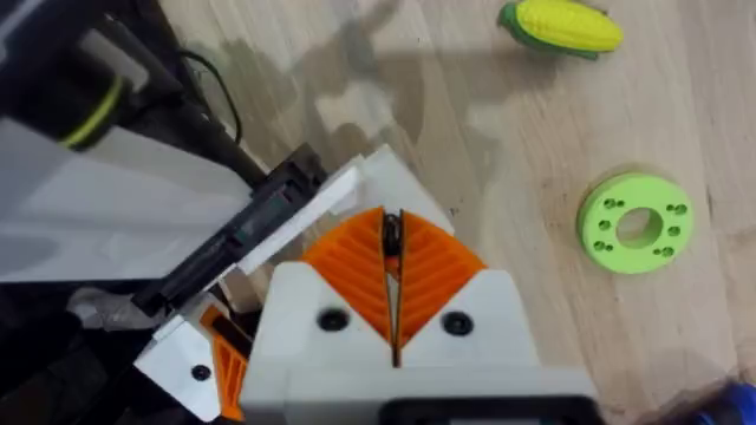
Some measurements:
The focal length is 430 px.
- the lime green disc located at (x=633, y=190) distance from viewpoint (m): 0.353
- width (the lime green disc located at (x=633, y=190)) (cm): 9.1
